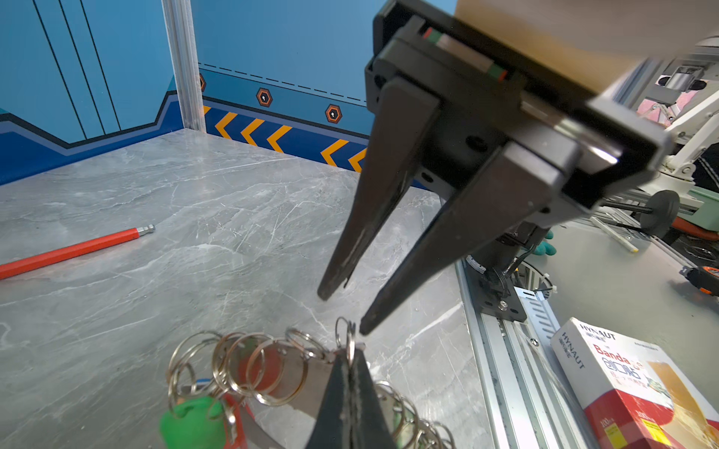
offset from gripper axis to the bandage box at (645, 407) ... right: 266 millimetres and down: 154 millimetres
